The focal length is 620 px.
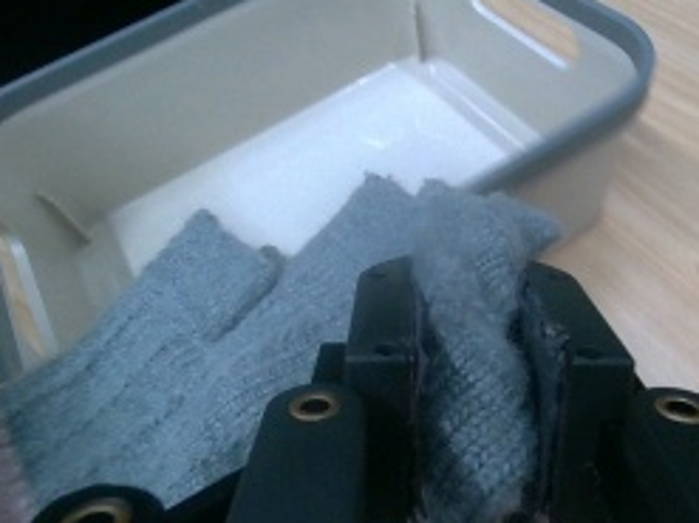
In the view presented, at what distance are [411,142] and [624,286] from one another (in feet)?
0.47

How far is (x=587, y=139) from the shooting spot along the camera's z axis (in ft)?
0.73

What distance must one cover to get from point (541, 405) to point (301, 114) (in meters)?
0.33

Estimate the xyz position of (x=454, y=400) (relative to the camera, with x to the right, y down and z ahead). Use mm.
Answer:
(15, 19, 83)

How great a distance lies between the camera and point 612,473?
7.1 cm

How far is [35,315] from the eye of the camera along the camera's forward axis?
263mm

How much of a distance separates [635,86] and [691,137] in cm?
12.1

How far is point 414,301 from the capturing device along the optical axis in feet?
0.30

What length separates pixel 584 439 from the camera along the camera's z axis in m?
0.07

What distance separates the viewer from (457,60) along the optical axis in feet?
1.21

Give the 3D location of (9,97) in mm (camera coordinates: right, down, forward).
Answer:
(-158, -76, 303)

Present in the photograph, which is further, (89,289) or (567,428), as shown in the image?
(89,289)

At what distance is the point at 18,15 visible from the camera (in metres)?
1.14

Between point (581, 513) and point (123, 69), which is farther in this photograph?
point (123, 69)

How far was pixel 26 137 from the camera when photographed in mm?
314
